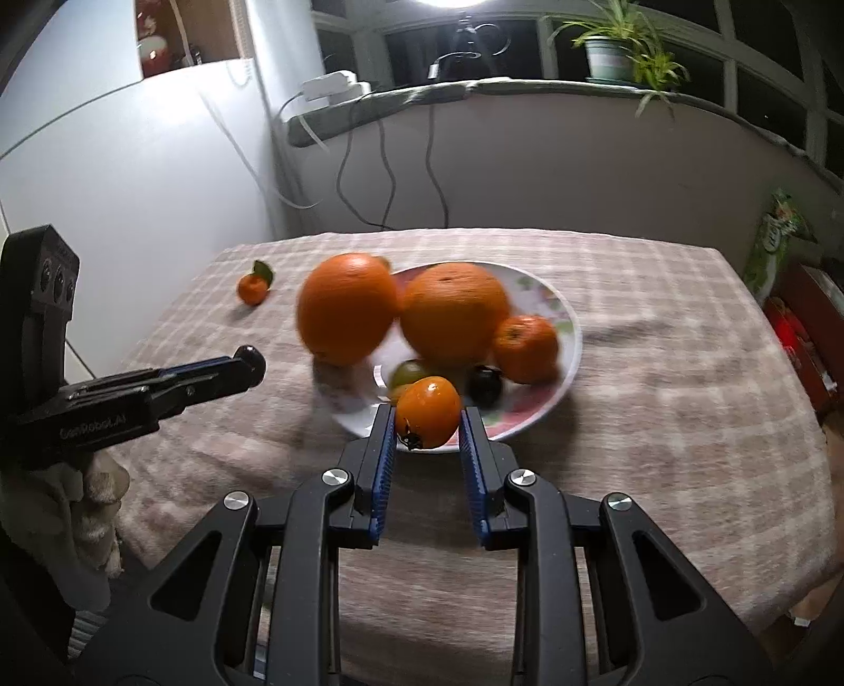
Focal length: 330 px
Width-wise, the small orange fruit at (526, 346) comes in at 37 mm.
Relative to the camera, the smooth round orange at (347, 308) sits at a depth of 180 mm.
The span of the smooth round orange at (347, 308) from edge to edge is 69 mm.
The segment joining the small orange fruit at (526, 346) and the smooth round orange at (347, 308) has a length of 100 mm.
